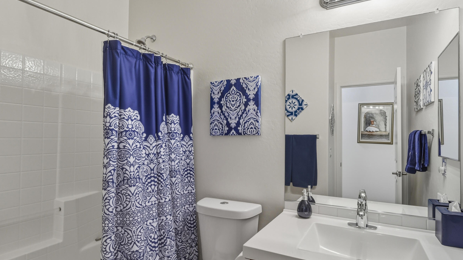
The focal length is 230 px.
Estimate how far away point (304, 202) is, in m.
1.343
